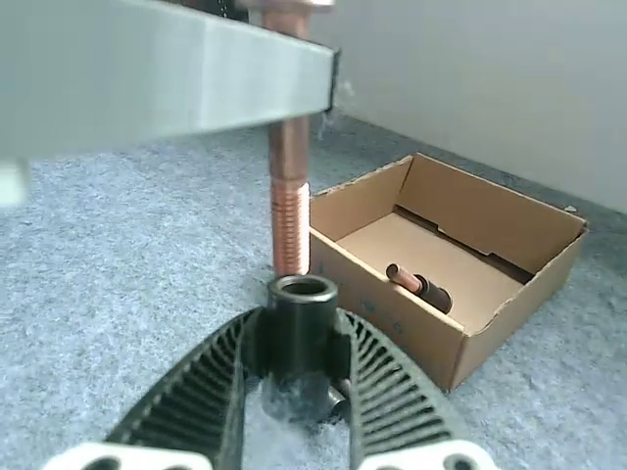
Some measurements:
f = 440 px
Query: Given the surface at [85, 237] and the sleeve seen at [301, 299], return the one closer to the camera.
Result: The sleeve seen at [301, 299]
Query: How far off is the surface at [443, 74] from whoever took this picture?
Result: 497 mm
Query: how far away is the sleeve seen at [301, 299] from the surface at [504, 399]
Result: 191 mm
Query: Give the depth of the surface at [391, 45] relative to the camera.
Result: 531 mm
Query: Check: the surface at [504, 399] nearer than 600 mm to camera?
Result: Yes
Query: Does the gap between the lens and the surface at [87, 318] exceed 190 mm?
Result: Yes
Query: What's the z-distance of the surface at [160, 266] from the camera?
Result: 338 mm
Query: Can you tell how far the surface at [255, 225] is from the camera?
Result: 388 mm
